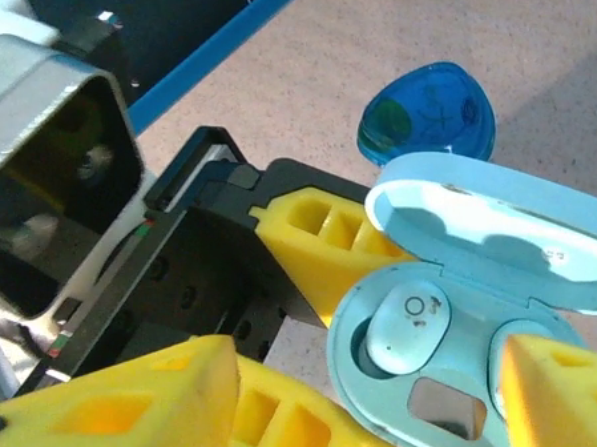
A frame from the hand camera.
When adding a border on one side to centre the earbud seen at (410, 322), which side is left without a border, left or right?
left

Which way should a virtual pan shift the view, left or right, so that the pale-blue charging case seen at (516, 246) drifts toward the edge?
left

